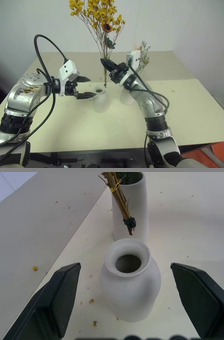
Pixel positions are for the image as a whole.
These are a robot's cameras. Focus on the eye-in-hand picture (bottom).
What is the depth separation between the tall vase at (134, 207) and point (27, 271), the farther of the two (m)? Digits only. 0.082
Point (135, 181) is less than 0.5 meters from camera, true? True or false? True.
From the camera, how far is point (132, 327) (m)? Digits only. 0.211
Which has the larger depth value, point (71, 272) or point (138, 300)? point (138, 300)
So how far away from us is point (138, 242) in this picture (m)? Digits only. 0.138
